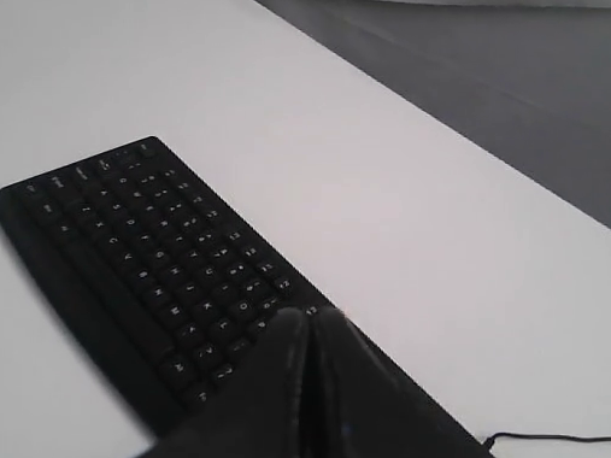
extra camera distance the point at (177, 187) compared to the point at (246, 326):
7.9 cm.
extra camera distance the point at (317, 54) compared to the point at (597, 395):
28.7 cm.
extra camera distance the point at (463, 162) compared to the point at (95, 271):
22.3 cm.
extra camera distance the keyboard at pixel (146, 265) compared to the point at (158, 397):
6.2 cm.
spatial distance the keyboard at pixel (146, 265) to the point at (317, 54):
41.6 cm.
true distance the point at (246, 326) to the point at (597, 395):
26.3 cm.
